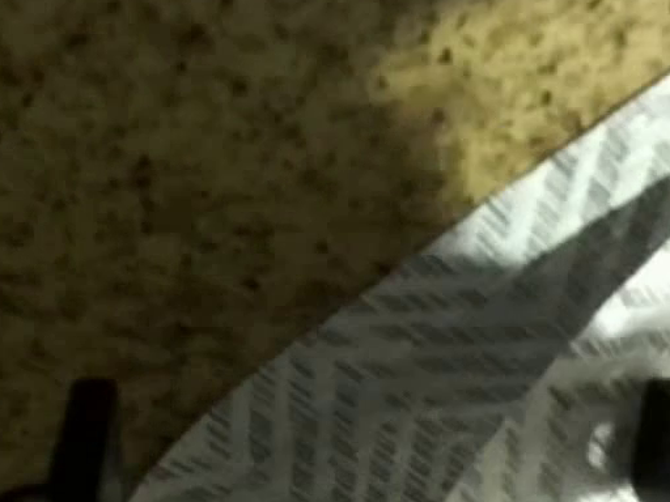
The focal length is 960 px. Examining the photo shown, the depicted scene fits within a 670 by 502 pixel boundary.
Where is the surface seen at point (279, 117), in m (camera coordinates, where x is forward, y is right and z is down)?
(0.154, -0.009, -0.021)

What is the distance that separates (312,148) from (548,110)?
1.48 inches

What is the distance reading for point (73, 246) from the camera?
0.163 meters

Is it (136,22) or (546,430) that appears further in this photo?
(546,430)

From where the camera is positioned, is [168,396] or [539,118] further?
[168,396]

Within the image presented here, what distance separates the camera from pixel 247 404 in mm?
191

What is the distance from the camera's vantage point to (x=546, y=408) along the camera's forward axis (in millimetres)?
170

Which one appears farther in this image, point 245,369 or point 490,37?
point 245,369

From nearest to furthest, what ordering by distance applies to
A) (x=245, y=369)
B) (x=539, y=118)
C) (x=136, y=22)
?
(x=136, y=22) → (x=539, y=118) → (x=245, y=369)

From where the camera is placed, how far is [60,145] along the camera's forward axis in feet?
0.495

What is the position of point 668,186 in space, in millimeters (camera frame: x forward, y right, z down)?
(172, 55, -11)

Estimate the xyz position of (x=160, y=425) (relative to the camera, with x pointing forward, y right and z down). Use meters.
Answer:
(0.193, -0.036, 0.036)

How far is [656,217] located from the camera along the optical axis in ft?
0.579

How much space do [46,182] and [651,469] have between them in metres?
0.109

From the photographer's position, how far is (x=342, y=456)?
20.3 centimetres

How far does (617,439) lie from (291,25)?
3.61 inches

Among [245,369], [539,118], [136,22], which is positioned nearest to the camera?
[136,22]

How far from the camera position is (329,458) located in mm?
203

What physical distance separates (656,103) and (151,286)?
0.088 meters

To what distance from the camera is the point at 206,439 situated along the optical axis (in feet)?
0.634

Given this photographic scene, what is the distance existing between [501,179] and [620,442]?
0.051 m

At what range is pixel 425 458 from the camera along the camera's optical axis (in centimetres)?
20.7

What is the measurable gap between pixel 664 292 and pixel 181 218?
0.269 feet
